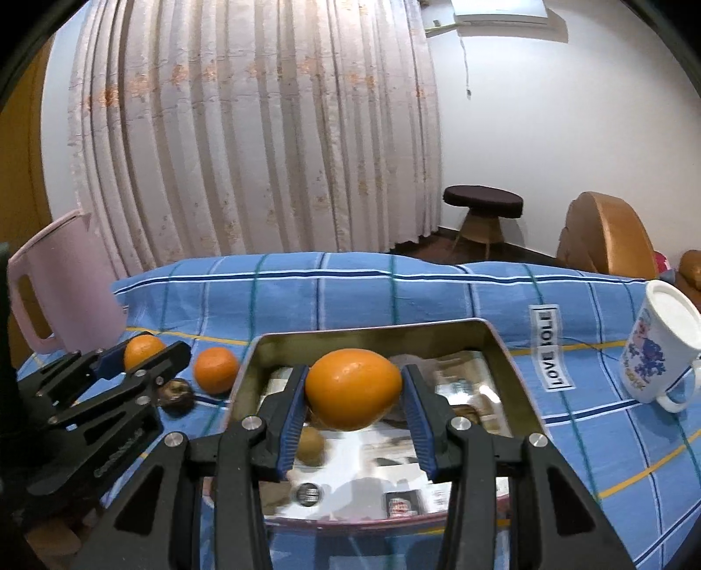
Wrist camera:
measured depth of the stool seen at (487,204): 1.55 meters.
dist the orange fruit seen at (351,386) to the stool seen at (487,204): 1.83 meters.
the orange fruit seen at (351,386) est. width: 0.04 meters.
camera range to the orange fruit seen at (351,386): 0.10 meters.
